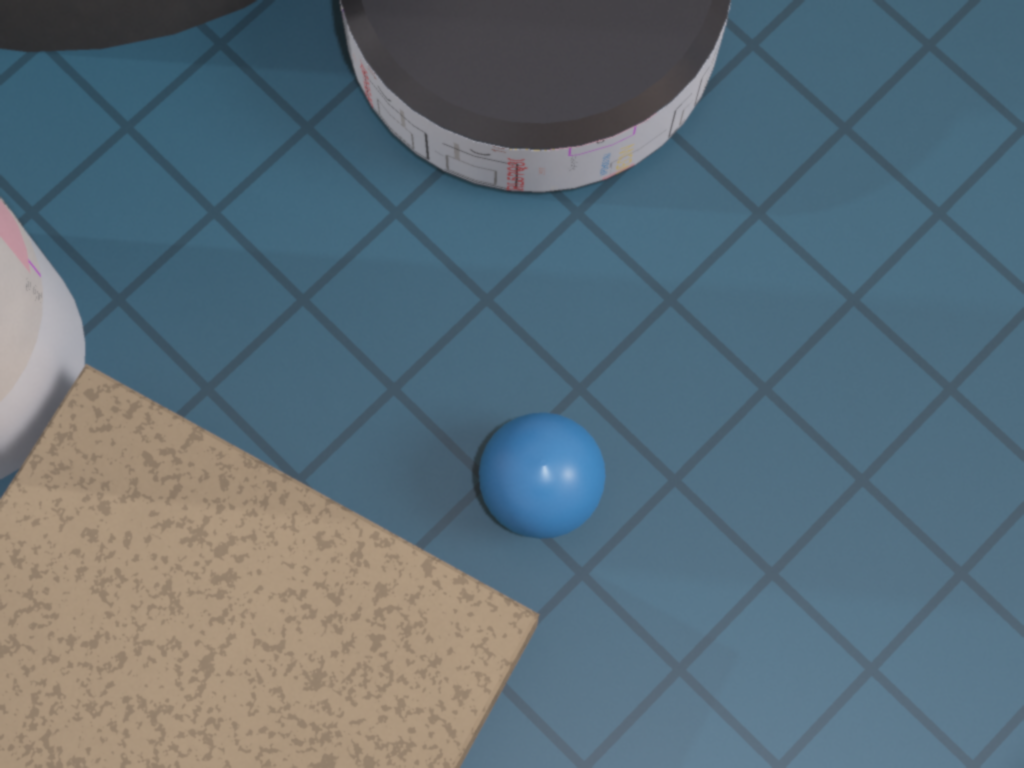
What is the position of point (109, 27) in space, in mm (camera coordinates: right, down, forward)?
(-90, -79, 417)

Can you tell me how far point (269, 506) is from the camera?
0.38 m

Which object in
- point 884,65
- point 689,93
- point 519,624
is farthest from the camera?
point 884,65

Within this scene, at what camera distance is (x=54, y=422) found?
38.0 centimetres

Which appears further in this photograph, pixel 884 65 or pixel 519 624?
pixel 884 65

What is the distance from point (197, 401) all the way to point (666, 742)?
0.408ft

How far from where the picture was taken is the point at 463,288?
414mm

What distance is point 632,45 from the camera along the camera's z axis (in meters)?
0.39

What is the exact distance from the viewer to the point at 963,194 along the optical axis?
1.380ft

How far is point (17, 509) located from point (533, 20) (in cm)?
14.6

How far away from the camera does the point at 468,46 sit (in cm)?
39.0

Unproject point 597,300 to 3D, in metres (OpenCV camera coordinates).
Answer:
(0.019, -0.018, 0.414)

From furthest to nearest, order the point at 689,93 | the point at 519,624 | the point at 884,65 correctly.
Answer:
the point at 884,65 → the point at 689,93 → the point at 519,624

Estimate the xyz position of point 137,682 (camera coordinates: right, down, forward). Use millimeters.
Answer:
(-74, 59, 368)

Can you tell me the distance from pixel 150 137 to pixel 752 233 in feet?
0.45

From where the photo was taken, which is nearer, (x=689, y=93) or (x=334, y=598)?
(x=334, y=598)

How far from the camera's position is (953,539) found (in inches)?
15.81

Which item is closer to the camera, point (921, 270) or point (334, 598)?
point (334, 598)

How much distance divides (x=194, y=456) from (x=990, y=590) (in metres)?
0.17

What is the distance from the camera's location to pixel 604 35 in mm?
391

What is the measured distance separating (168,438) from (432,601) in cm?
6.3

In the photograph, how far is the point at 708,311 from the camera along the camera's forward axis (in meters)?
0.41

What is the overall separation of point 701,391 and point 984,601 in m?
0.07
